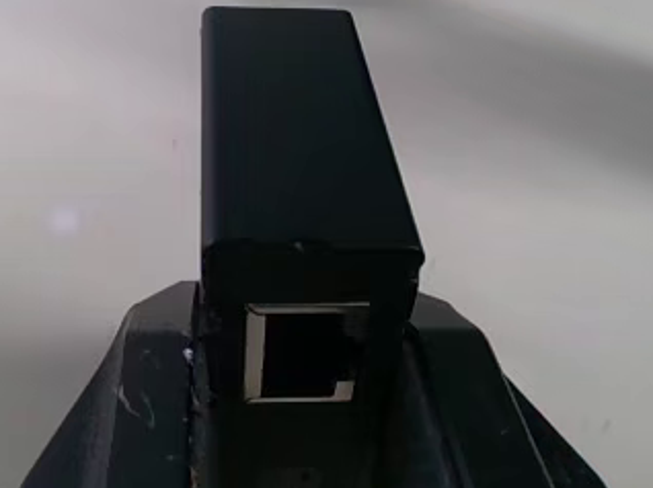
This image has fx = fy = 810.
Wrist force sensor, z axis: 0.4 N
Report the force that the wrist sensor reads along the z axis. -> The wrist sensor reads 0.4 N along the z axis.
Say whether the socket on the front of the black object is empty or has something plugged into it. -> The socket is empty.
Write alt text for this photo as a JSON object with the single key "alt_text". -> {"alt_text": "A black box-shaped device with a metal-rimmed square port, between dark gripper fingers against a pale grey background."}
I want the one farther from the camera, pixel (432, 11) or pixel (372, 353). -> Pixel (432, 11)
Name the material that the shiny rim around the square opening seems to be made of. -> Silvery metal
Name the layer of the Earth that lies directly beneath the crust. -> The mantle
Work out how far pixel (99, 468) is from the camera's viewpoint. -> About 6.3 cm
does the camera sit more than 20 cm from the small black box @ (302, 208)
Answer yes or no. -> No
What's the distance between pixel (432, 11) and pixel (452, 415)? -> About 18.6 cm
